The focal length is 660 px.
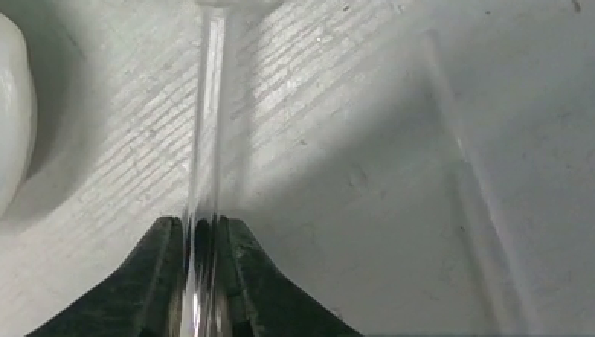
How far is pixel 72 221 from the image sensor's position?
157mm

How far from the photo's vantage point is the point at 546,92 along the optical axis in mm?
137

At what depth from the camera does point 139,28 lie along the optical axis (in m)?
0.147

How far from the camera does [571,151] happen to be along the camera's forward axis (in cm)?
13.8

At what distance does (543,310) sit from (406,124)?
0.047 metres

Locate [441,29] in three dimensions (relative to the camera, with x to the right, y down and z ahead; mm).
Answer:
(29, -28, 138)

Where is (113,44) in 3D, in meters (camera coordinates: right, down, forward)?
(-0.042, -0.029, 0.148)

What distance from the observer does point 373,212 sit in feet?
0.479

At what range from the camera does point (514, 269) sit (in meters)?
0.144

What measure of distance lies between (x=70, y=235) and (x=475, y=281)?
93 millimetres

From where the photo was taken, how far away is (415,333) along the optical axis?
149 mm

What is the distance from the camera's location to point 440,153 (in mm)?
142

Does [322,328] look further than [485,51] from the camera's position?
No

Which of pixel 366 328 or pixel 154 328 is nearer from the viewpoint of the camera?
pixel 154 328

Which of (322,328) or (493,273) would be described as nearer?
(322,328)

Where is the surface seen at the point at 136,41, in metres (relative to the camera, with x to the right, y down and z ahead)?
(-0.037, -0.029, 0.147)

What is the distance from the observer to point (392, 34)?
0.456ft

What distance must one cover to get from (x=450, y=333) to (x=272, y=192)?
1.91 inches

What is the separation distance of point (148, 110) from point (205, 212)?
1.06 inches

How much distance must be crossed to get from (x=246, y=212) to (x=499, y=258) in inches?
2.13

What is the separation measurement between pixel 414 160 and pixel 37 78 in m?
0.089
